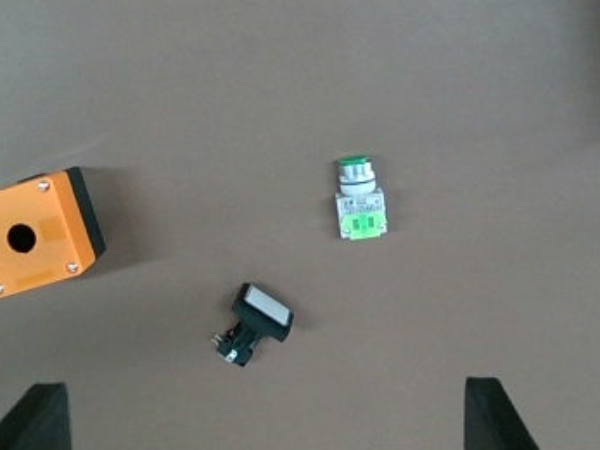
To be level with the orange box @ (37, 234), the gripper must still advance 12.8in.
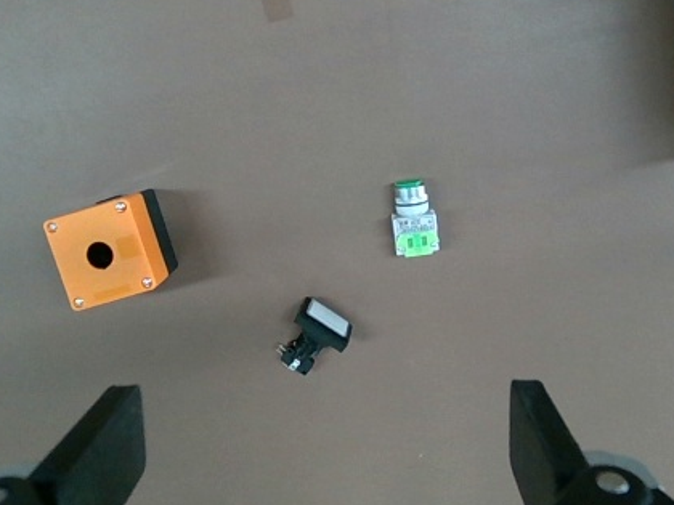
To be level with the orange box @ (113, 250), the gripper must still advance 12.8in.
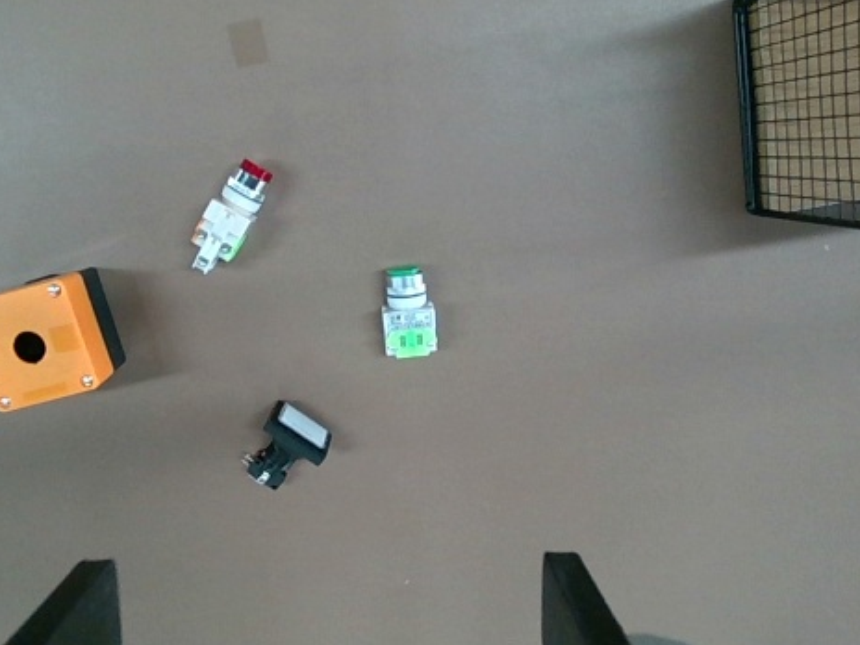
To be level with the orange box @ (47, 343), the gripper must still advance 12.2in.
